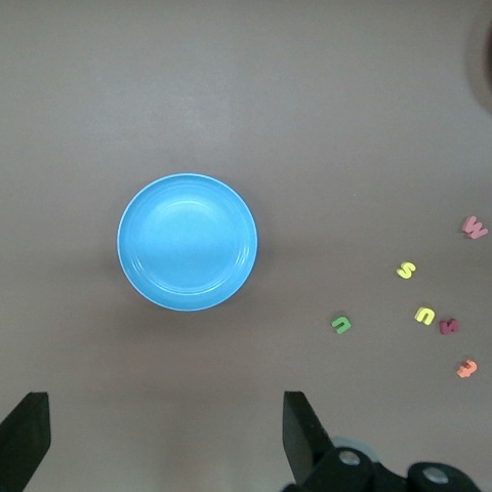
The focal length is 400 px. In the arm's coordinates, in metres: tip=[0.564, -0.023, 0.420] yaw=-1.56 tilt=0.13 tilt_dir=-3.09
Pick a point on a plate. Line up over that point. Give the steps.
Plate: pixel (188, 242)
Spot straight below the gripper: (183, 229)
Offset right in the picture ≈ 0.006 m
Offset up in the picture ≈ -0.018 m
Picture right, in the arm's axes = (cos(yaw), sin(yaw)) = (cos(-1.56), sin(-1.56)) = (0.011, -1.000)
Picture up, in the arm's axes = (-sin(yaw), cos(yaw)) = (1.000, 0.011)
Move = offset right × picture right + offset up × picture up = 0.006 × (0.011, -1.000) + (-0.018) × (1.000, 0.011) = (-0.018, -0.006) m
New position = tip + move = (0.564, -0.023) + (-0.018, -0.006) = (0.546, -0.029) m
Distance to move = √((-0.018)² + (-0.006)²) = 0.019 m
Lined up already (within 0.02 m)? 0.019 < 0.02, so yes
